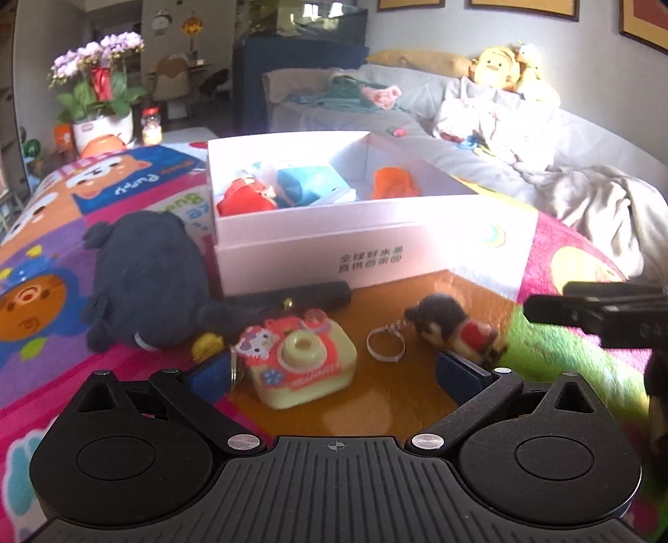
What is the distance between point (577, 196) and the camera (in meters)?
0.569

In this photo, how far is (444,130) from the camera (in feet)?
3.498

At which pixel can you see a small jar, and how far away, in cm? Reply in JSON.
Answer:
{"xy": [153, 125], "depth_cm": 95.6}

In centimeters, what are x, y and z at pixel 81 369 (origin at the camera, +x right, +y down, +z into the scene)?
(-15.6, 5.9, 13.8)

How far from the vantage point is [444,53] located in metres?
1.287

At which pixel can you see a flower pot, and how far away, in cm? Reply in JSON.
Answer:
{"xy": [100, 121], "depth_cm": 77.1}

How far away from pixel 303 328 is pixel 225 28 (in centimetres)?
549.0

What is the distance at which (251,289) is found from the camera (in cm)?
18.3

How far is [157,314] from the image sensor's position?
0.137m

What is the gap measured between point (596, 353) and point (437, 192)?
200mm

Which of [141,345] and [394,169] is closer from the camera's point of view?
[141,345]

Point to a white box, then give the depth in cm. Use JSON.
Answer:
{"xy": [376, 247], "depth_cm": 20.4}

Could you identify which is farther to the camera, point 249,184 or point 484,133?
point 484,133

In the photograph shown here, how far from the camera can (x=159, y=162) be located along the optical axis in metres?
0.384

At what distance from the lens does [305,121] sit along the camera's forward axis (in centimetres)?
141.9

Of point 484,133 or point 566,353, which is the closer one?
point 566,353

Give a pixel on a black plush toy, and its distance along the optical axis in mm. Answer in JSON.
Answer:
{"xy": [146, 280], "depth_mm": 134}

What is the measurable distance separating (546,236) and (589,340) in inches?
6.37

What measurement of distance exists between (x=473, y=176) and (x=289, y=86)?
58.25 inches

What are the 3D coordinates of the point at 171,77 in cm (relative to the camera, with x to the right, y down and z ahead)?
(-185.7, -223.8, 266.7)

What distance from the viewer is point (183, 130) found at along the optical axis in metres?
1.152
